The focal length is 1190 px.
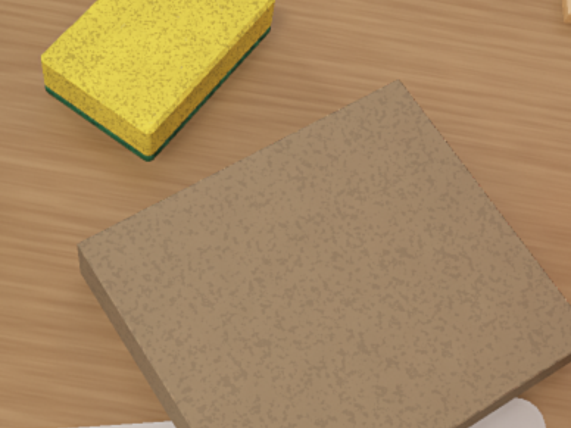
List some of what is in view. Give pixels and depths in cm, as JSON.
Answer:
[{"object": "sponge", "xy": [158, 44], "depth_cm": 61.9}, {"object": "box", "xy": [328, 312], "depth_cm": 55.8}]

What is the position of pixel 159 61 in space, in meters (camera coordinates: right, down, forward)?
(-0.065, -0.078, 0.615)

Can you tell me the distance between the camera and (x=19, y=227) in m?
0.602

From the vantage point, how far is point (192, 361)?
0.541 metres

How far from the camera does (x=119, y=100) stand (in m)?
0.602

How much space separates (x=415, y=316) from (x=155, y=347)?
12.3 centimetres

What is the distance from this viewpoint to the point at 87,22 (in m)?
0.620

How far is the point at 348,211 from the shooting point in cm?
58.3

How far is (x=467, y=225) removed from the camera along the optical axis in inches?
23.07

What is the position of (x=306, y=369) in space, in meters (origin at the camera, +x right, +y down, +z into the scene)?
(0.010, 0.071, 0.545)

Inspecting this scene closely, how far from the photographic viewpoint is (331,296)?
0.562m

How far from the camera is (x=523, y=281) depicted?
0.576 meters
